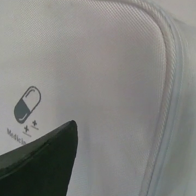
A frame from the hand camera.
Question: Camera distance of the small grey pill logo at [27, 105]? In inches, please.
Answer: 9.3 inches

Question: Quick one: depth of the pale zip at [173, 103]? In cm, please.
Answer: 13.7 centimeters

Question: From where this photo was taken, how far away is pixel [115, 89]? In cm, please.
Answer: 16.1 centimeters

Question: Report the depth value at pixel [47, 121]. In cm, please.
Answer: 21.7 centimeters

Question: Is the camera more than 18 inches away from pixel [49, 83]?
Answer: no

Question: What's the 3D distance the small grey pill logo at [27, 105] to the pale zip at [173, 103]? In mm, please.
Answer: 148 millimeters

